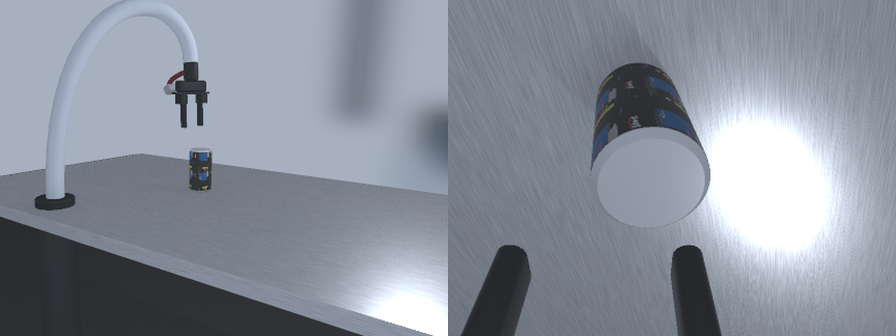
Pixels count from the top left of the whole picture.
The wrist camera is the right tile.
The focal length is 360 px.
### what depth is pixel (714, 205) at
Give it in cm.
36.4

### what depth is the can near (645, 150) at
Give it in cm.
18.0

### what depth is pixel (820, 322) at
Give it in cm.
49.9

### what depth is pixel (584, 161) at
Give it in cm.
31.6

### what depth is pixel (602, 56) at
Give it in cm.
27.1

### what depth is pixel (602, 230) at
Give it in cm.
36.1

